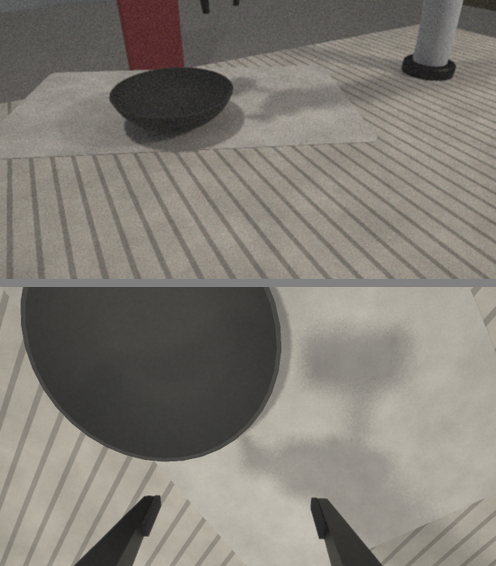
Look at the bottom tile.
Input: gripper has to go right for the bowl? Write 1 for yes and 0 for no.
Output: 0
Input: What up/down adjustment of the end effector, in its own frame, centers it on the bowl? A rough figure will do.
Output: Up by 3 centimeters
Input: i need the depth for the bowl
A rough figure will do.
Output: 26 centimeters
